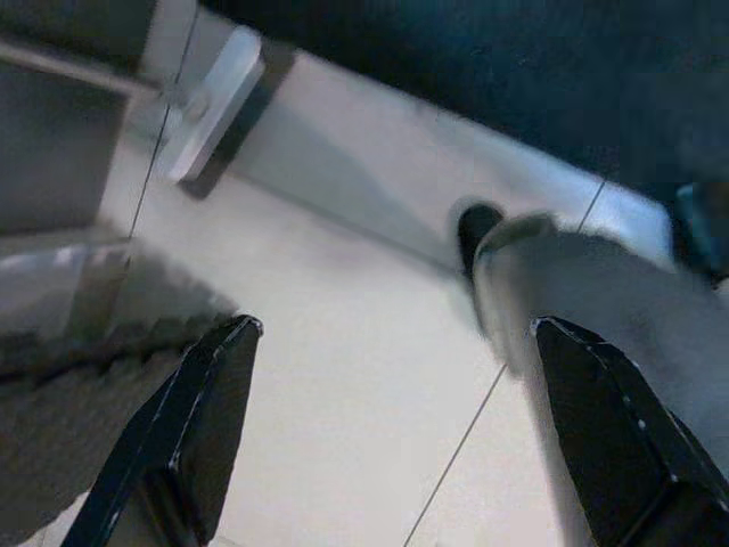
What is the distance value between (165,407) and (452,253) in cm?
59.0

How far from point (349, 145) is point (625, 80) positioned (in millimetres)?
353

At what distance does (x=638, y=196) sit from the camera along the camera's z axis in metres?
0.59

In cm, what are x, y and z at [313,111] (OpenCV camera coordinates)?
(-7.1, -22.4, 63.1)

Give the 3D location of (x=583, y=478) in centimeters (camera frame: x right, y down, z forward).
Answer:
(4.1, 3.9, 8.7)

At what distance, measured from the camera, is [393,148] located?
2.048 ft

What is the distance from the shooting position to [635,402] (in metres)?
0.08

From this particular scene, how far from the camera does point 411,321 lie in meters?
0.67

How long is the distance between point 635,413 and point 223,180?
663mm

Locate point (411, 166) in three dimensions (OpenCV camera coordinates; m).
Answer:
(0.062, -0.146, 0.624)

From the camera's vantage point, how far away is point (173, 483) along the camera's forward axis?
0.217 feet

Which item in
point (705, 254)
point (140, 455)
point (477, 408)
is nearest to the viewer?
point (140, 455)

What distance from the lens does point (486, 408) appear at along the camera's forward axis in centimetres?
65.3

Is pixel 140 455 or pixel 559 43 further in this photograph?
pixel 559 43

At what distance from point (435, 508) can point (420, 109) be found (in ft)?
1.92

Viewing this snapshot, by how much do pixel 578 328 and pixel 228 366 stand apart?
0.07 meters

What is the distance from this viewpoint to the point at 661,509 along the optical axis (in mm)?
67

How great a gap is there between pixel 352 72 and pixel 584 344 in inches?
23.88

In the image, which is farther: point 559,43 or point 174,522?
point 559,43

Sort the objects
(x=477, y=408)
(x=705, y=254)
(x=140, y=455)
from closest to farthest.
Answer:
(x=140, y=455)
(x=705, y=254)
(x=477, y=408)

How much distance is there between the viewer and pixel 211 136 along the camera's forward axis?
0.61 meters

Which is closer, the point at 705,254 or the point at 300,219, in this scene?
the point at 705,254

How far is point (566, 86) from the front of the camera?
0.57 m
